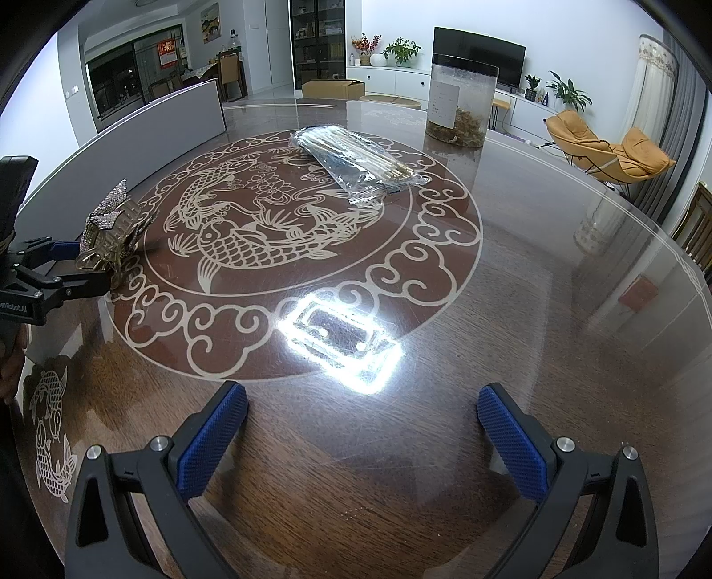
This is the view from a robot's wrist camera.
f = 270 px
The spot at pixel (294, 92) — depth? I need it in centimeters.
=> Estimated at 283.4 cm.
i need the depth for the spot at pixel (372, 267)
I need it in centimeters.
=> It's 17.1 cm away.
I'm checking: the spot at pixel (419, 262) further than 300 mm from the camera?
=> Nope.
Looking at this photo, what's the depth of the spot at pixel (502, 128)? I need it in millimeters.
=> 2054 mm or so.
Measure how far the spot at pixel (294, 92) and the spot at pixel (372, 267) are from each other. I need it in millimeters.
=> The distance is about 4010 mm.
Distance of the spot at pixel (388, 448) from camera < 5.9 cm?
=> Nope.
